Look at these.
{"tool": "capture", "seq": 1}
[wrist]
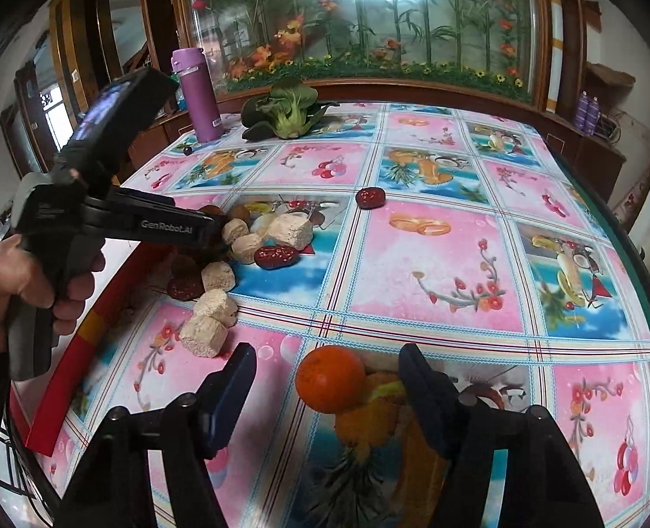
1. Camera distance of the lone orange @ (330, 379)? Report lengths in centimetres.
11
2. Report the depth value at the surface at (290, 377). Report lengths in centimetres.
14
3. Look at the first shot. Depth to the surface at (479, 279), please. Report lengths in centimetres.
17
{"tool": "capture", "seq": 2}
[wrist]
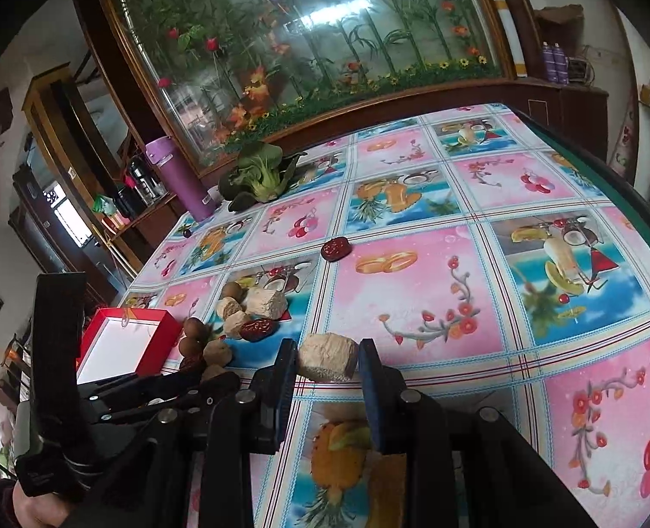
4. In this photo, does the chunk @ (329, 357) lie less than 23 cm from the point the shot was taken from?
Yes
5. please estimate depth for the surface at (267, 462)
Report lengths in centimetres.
13
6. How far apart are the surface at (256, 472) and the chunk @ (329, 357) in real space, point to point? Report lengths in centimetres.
10
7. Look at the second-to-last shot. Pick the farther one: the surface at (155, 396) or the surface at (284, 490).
surface at (155, 396)
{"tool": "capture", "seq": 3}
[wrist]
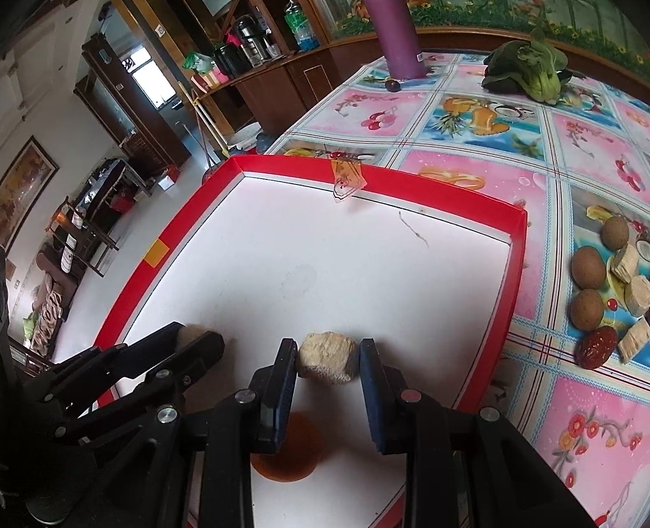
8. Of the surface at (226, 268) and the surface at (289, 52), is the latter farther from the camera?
Yes
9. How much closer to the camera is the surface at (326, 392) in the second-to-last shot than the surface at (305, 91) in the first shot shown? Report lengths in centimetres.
21
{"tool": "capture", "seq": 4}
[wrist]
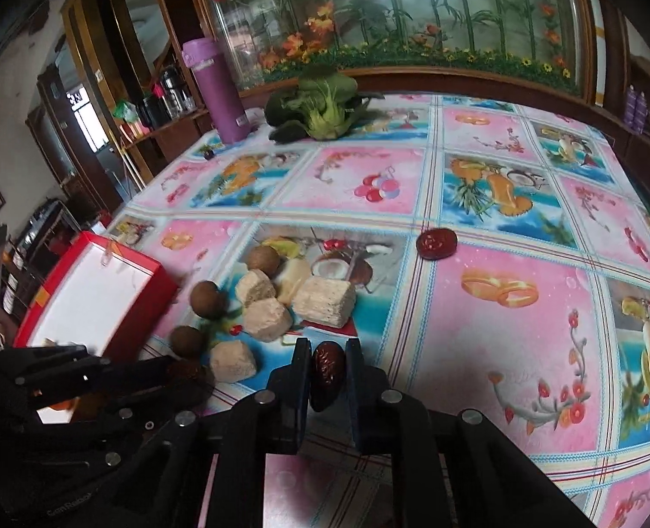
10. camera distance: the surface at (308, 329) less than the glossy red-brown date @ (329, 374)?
No
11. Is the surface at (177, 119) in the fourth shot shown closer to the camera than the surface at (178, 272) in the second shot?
No
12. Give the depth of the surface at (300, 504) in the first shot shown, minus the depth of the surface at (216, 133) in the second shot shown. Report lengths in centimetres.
-119
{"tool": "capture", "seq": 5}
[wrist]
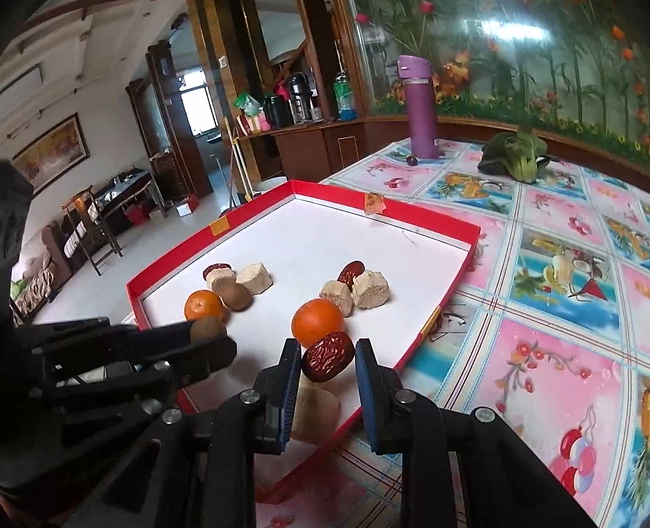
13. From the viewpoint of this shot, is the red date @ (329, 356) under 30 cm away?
Yes
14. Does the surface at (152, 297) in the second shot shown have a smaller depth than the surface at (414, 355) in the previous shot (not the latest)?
No
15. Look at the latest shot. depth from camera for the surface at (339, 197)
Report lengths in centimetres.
32
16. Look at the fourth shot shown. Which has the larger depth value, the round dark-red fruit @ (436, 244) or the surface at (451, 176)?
surface at (451, 176)
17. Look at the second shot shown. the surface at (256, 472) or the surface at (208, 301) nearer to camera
surface at (256, 472)
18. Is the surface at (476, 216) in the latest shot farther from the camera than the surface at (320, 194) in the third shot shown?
Yes
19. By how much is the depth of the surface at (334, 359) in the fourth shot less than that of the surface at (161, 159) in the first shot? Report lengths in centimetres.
32
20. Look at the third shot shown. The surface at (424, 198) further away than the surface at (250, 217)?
No
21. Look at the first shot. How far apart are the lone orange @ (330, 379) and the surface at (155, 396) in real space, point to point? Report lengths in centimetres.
12
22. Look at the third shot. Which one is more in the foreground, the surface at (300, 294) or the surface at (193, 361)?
surface at (193, 361)
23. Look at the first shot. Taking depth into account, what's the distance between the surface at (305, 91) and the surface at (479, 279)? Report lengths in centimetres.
38
